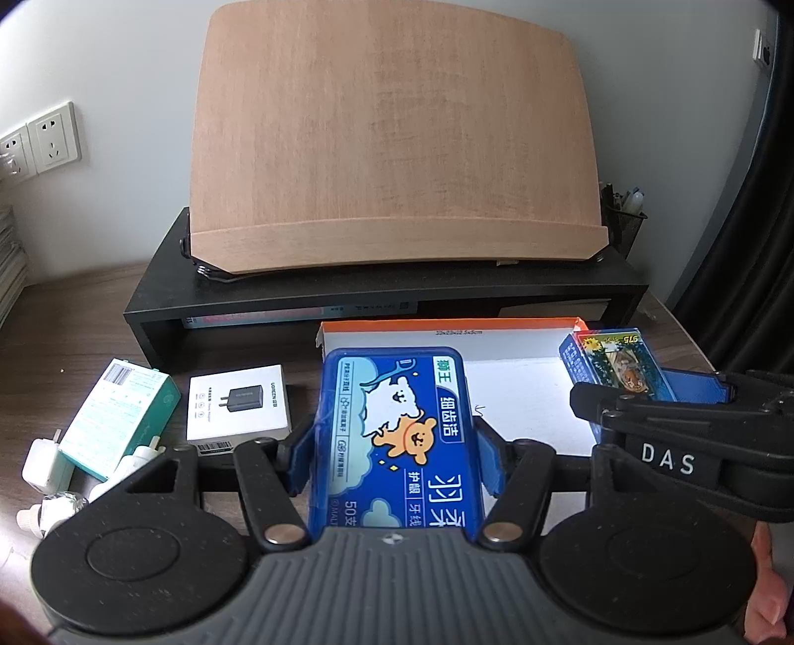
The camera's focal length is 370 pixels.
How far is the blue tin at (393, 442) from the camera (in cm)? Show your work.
Actual size ≈ 5.6 cm
Endpoints: (316, 442), (476, 442)
Size in the image = 476 - 316 = 160 px
Distance = focal length * actual size / size in the image = 370 * 5.6 / 160 = 12.9 cm
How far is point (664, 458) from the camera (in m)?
0.089
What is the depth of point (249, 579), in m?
0.047
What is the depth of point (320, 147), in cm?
26.9
